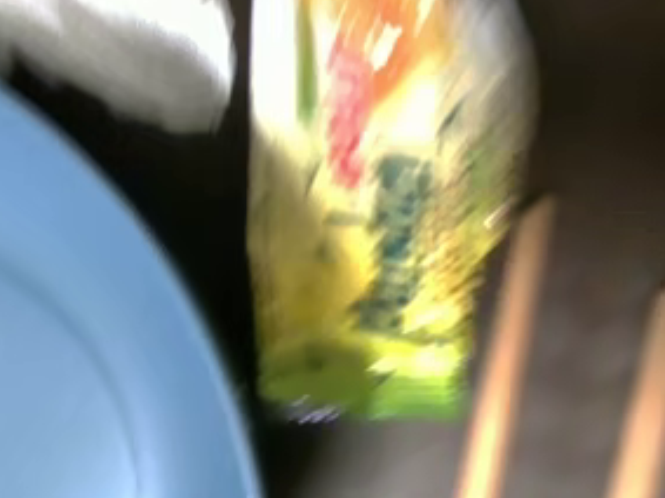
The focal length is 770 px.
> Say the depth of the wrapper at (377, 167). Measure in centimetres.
Approx. 16.0 cm.
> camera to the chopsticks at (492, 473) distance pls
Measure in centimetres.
Approx. 16.6 cm.
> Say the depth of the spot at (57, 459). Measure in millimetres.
Approx. 184 mm.
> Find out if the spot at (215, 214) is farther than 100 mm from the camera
Yes.
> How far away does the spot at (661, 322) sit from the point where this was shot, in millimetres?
Approx. 159 mm.
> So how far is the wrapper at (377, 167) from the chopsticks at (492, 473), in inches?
Approx. 2.8 in.
